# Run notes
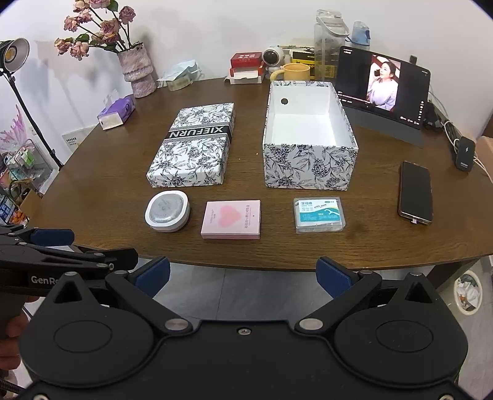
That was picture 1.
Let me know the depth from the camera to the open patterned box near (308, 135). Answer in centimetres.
50.6

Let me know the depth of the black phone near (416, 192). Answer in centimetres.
35.4

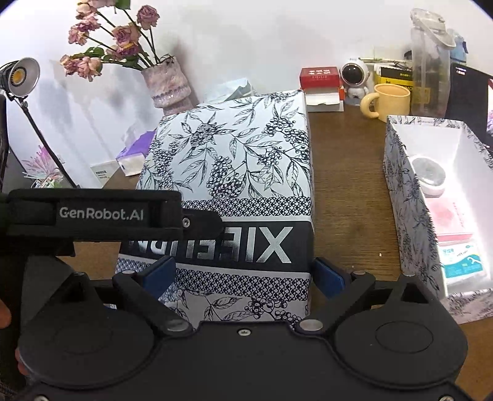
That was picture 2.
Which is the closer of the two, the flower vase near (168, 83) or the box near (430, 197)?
box

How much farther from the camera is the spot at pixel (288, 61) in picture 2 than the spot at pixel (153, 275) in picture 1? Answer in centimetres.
45.2

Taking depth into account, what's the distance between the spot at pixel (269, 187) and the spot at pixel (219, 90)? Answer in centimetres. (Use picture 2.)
63.2

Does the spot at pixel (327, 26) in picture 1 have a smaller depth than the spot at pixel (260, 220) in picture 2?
No.

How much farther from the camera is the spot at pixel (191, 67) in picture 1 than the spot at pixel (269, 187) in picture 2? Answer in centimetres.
64.5

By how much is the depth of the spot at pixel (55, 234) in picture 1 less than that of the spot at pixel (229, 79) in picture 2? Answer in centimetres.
47.0

